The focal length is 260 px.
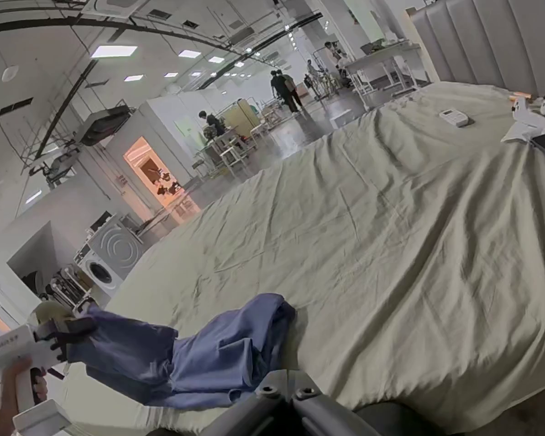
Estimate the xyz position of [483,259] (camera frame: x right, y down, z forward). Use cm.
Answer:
(25.1, 3.8, 23.9)

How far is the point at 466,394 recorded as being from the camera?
0.536ft

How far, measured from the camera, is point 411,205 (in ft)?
1.326

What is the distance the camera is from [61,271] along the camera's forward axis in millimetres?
5692

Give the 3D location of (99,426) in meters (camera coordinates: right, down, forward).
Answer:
(-0.427, 0.462, 0.381)

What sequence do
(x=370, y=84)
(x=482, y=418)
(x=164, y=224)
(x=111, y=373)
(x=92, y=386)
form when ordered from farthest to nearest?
1. (x=164, y=224)
2. (x=370, y=84)
3. (x=92, y=386)
4. (x=111, y=373)
5. (x=482, y=418)

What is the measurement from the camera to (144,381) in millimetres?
354

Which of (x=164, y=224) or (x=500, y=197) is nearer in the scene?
(x=500, y=197)

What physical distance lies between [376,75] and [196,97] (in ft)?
17.229

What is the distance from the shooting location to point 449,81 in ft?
2.846

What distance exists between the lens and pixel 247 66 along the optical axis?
696.2 cm

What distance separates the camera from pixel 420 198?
1.321ft

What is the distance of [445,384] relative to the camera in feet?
0.554

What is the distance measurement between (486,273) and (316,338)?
226 millimetres

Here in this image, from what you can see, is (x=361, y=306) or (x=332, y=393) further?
(x=361, y=306)

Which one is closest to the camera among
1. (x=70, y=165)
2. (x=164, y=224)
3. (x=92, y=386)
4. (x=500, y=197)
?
(x=500, y=197)

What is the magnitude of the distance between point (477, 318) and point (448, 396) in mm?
85

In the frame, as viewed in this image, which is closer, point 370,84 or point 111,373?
point 111,373

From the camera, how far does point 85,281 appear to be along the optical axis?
5.971 metres

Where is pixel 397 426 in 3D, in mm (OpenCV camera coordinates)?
(110, 180, 158)

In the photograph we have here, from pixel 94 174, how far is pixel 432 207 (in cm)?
883.9

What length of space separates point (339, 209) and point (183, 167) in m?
7.475

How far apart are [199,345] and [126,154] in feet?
27.799
